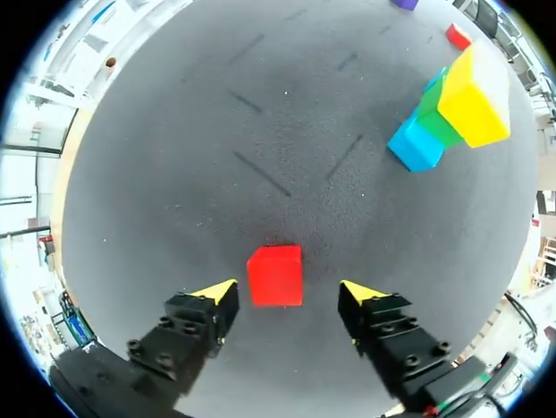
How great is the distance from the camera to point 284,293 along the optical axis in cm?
10.0

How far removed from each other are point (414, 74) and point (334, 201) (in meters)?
0.154

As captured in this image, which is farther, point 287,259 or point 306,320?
point 306,320

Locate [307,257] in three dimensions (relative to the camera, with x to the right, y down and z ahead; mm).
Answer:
(20, 34, 127)

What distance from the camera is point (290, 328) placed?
130 millimetres

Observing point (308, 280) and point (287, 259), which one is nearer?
point (287, 259)

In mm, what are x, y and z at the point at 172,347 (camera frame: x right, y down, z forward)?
(-39, 50, 47)

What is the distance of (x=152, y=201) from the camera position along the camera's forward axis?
0.142 m

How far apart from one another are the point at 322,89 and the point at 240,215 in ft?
0.375

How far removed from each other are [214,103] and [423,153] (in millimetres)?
159

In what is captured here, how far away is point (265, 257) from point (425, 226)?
0.407ft

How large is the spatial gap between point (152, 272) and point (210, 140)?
0.133 metres

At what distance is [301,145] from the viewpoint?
12.5 cm

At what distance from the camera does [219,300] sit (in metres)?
0.083

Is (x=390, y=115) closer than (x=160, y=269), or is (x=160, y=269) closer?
(x=390, y=115)

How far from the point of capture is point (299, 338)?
0.425 feet

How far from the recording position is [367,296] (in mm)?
78

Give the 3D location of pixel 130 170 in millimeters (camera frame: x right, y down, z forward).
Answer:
(-150, -39, 145)

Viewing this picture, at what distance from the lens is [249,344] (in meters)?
0.135

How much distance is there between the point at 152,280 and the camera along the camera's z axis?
5.72 inches

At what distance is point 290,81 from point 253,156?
2.73 inches
